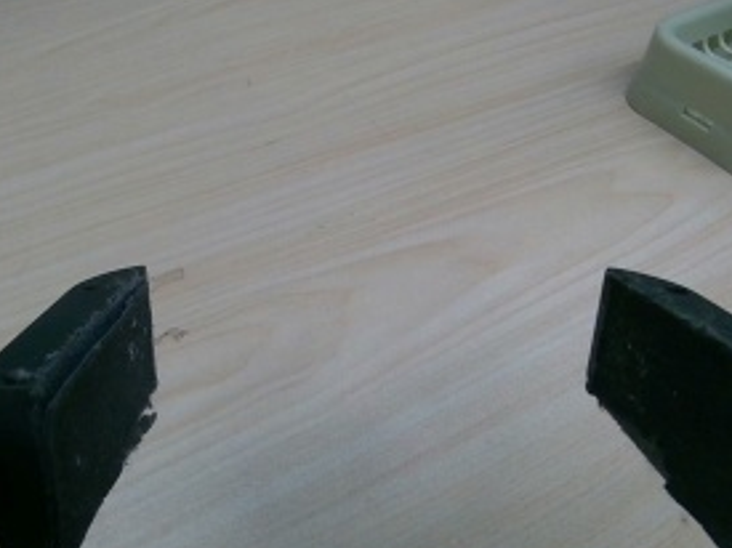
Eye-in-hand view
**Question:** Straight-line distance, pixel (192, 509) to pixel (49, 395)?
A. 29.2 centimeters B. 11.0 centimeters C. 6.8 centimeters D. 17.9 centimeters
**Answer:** B

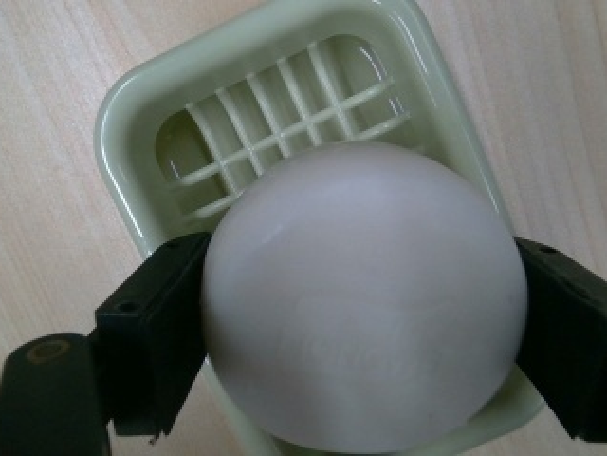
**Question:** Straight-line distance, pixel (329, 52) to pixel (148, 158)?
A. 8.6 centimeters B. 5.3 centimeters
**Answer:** B

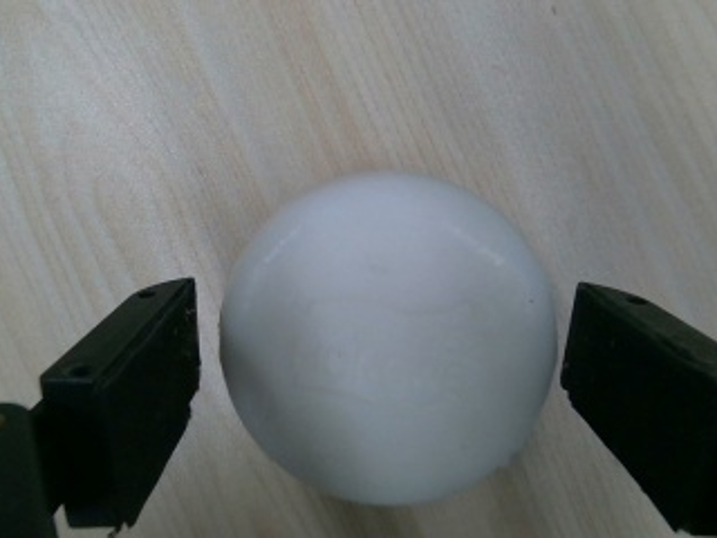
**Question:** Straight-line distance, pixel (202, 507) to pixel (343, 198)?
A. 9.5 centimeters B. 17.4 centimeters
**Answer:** A

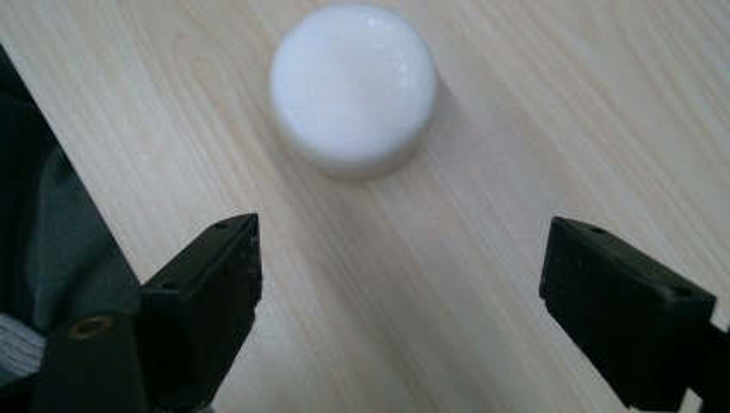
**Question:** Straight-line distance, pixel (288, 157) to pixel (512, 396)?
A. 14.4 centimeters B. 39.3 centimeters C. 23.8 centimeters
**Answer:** A

